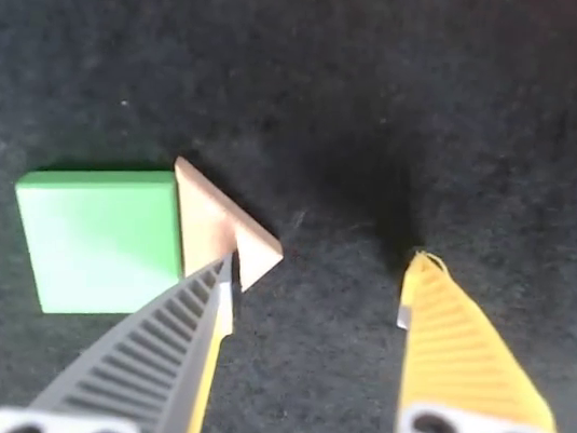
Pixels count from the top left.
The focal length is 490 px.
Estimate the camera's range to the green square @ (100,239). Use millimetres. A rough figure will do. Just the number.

112

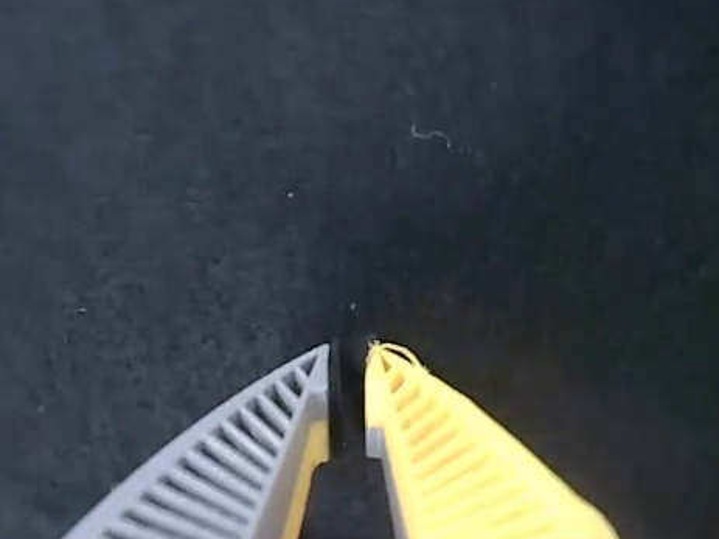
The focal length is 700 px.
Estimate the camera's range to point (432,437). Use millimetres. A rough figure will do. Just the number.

101

